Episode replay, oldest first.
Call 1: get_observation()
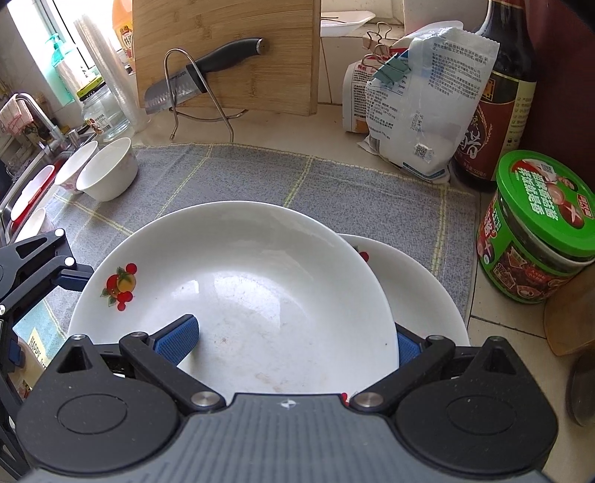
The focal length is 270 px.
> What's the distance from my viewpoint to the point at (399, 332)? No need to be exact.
11 centimetres
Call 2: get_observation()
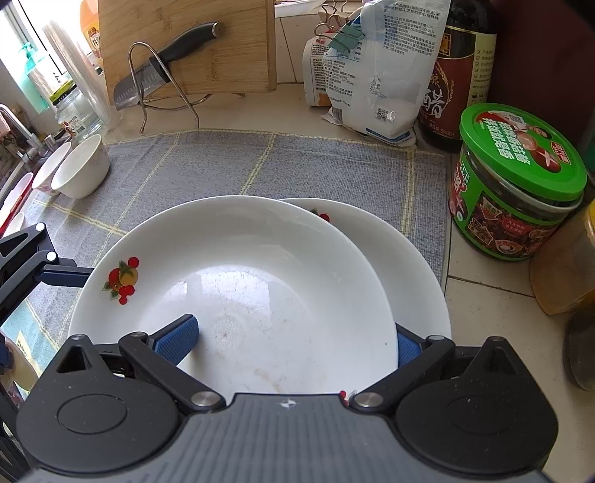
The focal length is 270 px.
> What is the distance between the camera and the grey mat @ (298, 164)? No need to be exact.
25 centimetres
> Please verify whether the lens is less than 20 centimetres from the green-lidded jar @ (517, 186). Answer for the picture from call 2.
yes
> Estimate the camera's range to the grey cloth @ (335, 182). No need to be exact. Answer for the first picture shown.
27 centimetres
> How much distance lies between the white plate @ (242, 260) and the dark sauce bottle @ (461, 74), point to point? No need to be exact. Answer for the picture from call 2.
22 centimetres
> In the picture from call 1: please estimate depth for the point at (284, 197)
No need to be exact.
27 centimetres
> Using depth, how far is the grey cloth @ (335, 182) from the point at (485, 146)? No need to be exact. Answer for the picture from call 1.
15 centimetres
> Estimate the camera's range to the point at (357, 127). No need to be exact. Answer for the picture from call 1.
29 centimetres
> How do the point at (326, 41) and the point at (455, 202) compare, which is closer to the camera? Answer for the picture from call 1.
the point at (455, 202)
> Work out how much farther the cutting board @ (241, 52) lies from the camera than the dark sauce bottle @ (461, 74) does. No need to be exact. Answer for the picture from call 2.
8 centimetres
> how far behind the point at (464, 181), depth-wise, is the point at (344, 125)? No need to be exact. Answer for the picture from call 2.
11 centimetres
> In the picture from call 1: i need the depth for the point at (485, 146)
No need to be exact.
18 centimetres
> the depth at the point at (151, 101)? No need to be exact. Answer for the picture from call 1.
37 centimetres
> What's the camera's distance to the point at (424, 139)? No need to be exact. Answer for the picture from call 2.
23 centimetres
